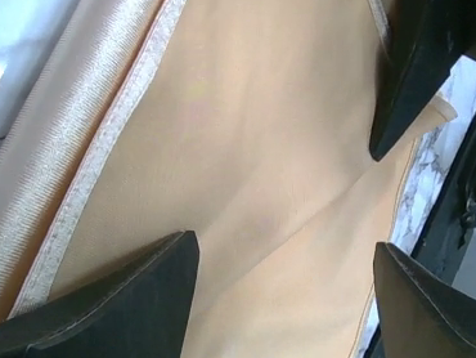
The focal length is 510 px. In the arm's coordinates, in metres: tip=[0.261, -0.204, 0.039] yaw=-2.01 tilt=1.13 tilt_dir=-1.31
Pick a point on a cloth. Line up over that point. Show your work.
Cloth: at (228, 133)
Where the gripper would land: (206, 238)
Offset right in the picture ≈ 0.011 m
Offset up in the picture ≈ 0.033 m
Picture right, in the arm's axes = (cos(yaw), sin(yaw)) = (cos(-2.01), sin(-2.01)) = (-0.425, -0.905)
Picture up, in the arm's axes = (-sin(yaw), cos(yaw)) = (0.905, -0.425)
Move = offset right × picture right + offset up × picture up = 0.011 × (-0.425, -0.905) + 0.033 × (0.905, -0.425) = (0.025, -0.024) m
New position = tip + move = (0.261, -0.204) + (0.025, -0.024) = (0.286, -0.228) m
Length of the move = √(0.025² + (-0.024)²) = 0.035 m
Lined up already (within 0.02 m)? 0.035 ≥ 0.02, so no
